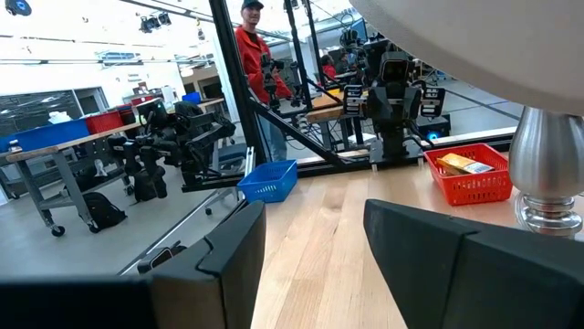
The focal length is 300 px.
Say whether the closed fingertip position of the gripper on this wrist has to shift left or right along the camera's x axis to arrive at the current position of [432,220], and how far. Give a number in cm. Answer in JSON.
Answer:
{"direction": "right", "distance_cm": 2.5}

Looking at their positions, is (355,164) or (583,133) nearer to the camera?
(583,133)

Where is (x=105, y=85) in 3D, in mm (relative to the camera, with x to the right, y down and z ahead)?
(-3163, -1323, 5016)

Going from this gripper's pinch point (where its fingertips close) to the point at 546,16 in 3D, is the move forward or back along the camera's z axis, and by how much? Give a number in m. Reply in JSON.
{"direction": "forward", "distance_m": 0.088}

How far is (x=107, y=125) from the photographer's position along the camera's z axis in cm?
339.8

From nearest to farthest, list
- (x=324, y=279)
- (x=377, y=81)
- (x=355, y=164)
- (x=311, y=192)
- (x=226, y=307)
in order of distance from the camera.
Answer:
1. (x=226, y=307)
2. (x=324, y=279)
3. (x=377, y=81)
4. (x=311, y=192)
5. (x=355, y=164)

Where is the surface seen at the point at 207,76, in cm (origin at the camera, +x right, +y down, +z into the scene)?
(-154.1, -160.6, 547.8)

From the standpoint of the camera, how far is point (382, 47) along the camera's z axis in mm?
594

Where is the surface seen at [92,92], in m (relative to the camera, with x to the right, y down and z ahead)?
(-3.332, -1.182, 4.942)

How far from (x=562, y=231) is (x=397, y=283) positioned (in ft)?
0.927

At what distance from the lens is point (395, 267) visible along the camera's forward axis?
86 mm

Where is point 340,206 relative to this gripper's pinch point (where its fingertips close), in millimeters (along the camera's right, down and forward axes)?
(89, 67, 480)

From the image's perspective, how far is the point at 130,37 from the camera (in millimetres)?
5174

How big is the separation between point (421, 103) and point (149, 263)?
54.5cm

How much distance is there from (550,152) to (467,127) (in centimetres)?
349.9

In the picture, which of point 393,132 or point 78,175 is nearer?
point 393,132

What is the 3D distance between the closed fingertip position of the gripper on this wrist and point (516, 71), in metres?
0.201

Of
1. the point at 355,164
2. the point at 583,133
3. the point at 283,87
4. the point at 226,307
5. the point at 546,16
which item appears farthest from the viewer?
the point at 283,87

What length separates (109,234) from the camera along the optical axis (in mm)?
3081

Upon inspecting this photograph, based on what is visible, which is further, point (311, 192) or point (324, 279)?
point (311, 192)

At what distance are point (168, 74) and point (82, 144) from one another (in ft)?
8.029

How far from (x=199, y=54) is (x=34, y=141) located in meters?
3.169

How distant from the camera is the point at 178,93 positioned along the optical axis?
5.481 meters

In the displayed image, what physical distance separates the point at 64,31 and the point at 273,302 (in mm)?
6023

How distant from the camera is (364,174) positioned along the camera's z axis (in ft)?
2.377

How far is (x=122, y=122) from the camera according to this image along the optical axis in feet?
11.614

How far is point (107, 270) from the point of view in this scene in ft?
7.731
